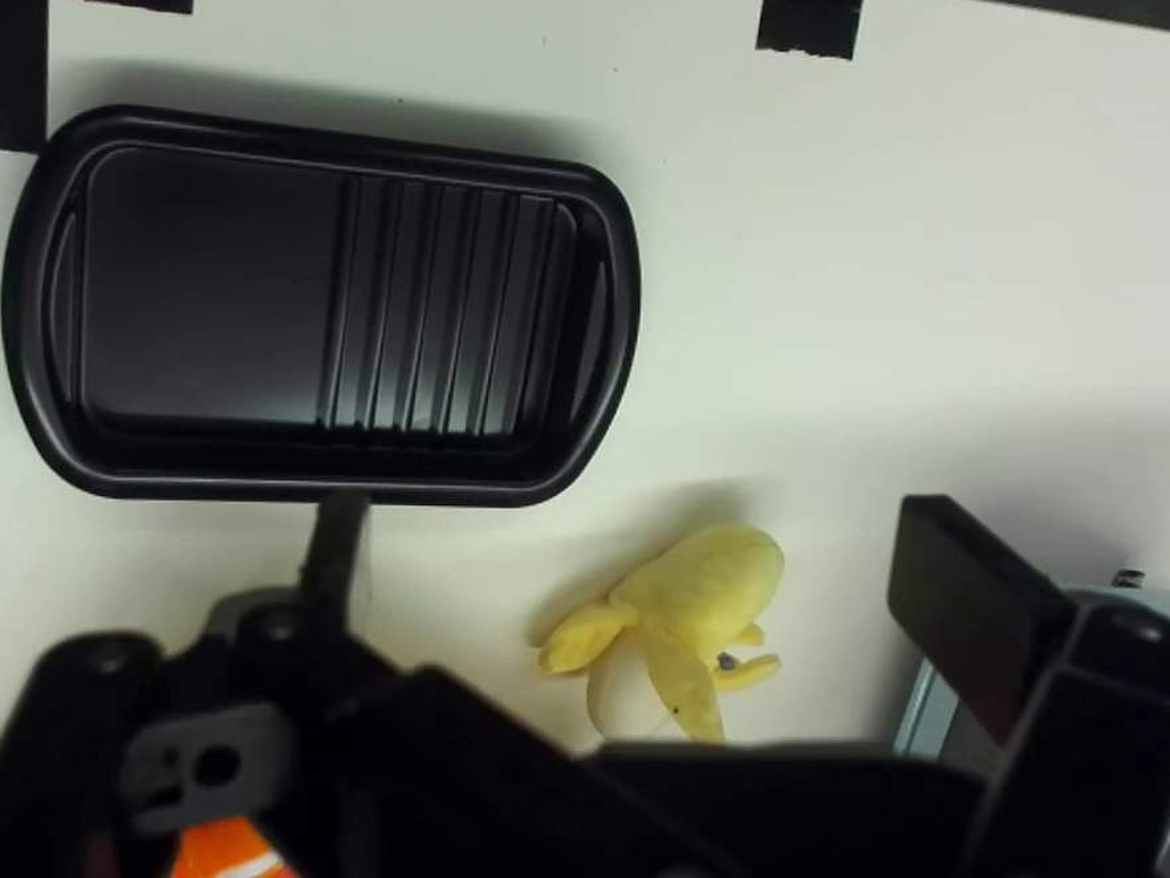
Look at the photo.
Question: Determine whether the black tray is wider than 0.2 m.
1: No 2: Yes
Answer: 1

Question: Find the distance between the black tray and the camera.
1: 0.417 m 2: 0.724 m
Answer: 1

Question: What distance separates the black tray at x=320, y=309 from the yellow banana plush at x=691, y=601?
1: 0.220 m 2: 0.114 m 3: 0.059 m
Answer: 1

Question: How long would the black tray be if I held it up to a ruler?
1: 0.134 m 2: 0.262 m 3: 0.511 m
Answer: 2

